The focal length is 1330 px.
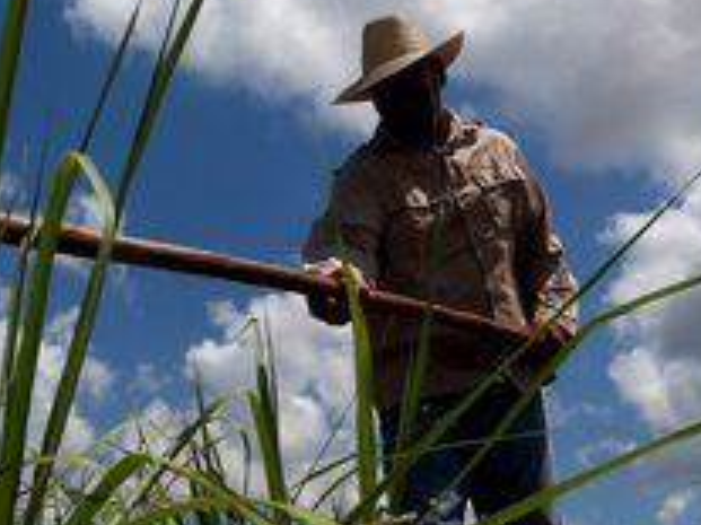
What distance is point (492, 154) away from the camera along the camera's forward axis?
473 cm

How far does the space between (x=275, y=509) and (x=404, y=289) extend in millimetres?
3275

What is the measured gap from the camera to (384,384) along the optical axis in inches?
165

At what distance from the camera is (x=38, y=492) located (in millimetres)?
1387

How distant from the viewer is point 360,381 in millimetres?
1614

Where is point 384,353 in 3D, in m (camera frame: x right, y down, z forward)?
(0.11, 0.29, 4.19)

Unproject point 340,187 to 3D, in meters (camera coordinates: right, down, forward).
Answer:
(-0.04, -0.26, 4.65)

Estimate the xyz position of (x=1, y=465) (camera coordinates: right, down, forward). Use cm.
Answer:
(-34, 20, 130)

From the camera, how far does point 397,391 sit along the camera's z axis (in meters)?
4.19

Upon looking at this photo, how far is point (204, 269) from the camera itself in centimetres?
304

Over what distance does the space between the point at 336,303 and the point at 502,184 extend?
4.34 ft

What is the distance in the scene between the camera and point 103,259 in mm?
1408

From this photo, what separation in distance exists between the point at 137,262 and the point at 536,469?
182 cm

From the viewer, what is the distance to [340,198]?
15.1 ft

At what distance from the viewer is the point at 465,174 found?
462cm
